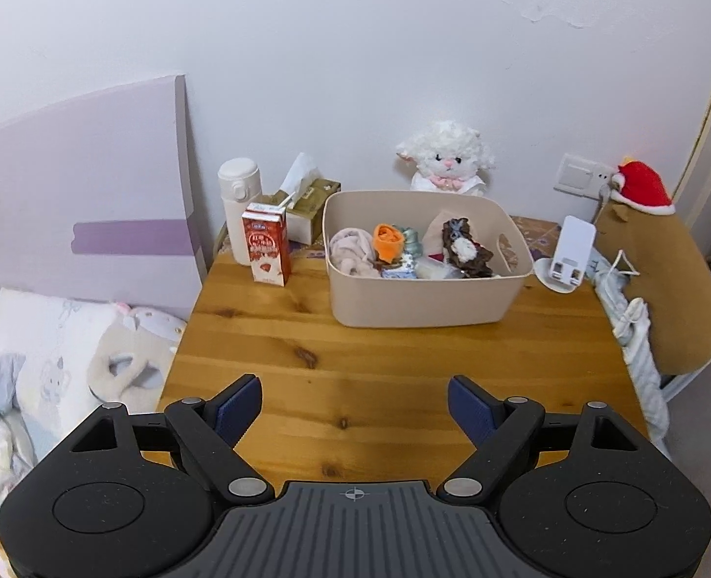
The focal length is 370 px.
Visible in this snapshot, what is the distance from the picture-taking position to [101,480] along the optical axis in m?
0.052

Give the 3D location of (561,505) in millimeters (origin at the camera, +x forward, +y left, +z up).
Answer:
(49, -37, -39)

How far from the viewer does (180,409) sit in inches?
3.55

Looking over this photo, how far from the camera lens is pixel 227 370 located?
47.0cm

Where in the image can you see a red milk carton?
(266,244)

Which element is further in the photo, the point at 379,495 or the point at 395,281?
the point at 395,281

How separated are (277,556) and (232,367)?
0.464 m

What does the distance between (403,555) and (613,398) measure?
62.6cm

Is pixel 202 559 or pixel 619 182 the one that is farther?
pixel 619 182

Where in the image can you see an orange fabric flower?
(388, 239)

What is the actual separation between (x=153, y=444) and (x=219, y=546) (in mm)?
55

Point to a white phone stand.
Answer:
[569, 256]

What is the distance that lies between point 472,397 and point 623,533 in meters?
0.074

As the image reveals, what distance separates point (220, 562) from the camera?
4.0 cm

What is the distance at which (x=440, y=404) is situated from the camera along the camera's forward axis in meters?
0.466

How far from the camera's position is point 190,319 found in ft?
1.702

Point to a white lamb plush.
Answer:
[444,161]

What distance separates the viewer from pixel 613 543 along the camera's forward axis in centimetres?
3.6

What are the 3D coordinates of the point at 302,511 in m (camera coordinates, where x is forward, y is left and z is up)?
(0.054, 0.009, -0.038)

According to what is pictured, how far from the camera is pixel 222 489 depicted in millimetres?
58

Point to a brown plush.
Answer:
(466, 252)

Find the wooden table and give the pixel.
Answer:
(380,364)

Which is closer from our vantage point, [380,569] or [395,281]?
[380,569]
